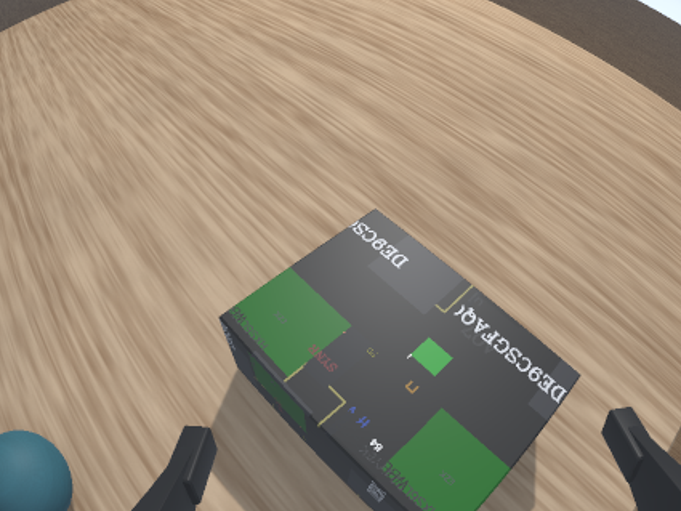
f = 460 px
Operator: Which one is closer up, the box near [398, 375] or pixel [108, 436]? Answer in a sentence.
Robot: It looks like the box near [398, 375] is nearer.
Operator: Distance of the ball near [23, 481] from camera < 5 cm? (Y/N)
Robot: N
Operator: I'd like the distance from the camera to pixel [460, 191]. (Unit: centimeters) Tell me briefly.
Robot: Maybe 26 cm.
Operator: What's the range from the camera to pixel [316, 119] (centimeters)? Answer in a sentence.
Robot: It's roughly 30 cm from the lens.
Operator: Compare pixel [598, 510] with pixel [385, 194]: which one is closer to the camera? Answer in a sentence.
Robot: Pixel [598, 510] is in front.
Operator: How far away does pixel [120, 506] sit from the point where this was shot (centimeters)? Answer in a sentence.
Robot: The camera is 15 cm from pixel [120, 506].
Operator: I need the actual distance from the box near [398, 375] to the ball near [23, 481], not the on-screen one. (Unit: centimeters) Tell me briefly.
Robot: Roughly 13 cm in a straight line.
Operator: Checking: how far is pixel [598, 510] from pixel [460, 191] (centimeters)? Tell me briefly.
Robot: Roughly 18 cm.
